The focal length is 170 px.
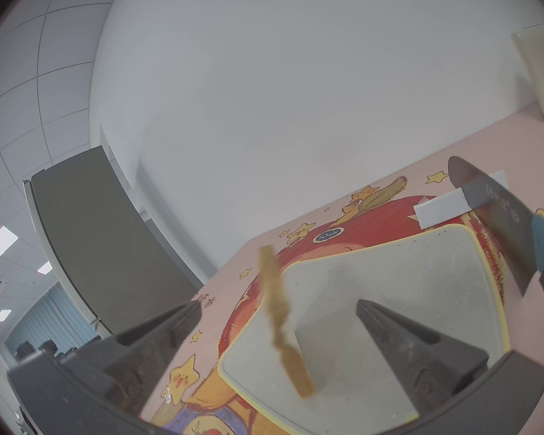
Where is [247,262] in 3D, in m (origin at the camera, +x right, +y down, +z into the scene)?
(-0.068, 0.126, 0.466)

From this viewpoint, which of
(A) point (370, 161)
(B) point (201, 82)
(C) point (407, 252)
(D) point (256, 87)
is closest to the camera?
(C) point (407, 252)

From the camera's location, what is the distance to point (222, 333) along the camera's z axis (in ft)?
0.74

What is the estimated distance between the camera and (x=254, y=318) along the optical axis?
0.21 m

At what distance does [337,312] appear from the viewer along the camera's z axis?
0.14 metres

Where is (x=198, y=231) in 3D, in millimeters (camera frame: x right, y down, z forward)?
(-405, 74, 894)

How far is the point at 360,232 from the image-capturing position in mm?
236

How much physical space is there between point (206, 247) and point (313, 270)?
2.759 feet

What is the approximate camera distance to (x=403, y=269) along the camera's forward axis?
128 millimetres

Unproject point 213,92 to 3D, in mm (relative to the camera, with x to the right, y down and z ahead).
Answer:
(-193, -405, 457)

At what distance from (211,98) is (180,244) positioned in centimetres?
98.8

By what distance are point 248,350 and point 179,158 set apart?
77.2 centimetres

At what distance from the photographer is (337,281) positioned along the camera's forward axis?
7.03 inches

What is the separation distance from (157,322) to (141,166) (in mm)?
1229

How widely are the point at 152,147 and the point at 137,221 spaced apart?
1.305ft

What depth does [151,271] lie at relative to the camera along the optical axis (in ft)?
2.34

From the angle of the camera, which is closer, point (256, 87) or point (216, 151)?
point (256, 87)

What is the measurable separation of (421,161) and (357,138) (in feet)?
0.51

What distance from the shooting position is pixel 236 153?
53.2 centimetres

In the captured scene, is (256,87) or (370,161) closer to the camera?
(370,161)

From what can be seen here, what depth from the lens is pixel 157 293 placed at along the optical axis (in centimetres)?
69.3

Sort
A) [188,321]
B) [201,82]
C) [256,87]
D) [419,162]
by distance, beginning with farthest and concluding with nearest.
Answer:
[201,82] > [256,87] > [419,162] > [188,321]
